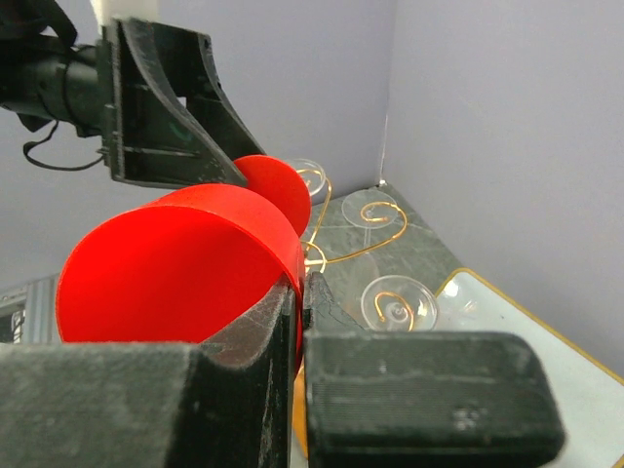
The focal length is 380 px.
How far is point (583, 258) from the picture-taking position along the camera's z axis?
0.522 m

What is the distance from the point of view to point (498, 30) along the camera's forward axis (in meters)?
0.525

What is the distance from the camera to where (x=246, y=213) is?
0.134 m

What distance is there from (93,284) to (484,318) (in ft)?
1.799

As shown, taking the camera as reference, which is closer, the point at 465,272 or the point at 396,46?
the point at 465,272

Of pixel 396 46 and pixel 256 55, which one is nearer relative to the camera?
pixel 256 55

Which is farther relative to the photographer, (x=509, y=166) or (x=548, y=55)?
(x=509, y=166)

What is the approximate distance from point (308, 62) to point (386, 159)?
12.96 inches

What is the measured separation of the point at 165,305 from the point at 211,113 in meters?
0.180

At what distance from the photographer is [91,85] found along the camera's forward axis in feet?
0.776

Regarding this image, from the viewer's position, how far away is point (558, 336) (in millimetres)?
521

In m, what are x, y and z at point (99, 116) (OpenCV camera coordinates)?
(-0.140, -0.073, 0.242)

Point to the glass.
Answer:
[398,304]

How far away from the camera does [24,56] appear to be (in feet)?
0.786

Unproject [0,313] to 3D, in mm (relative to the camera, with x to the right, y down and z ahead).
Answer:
(-611, 158, 726)

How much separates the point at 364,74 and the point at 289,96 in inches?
6.39

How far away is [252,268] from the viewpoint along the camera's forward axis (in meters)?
0.188

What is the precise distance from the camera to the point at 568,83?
1.516 feet
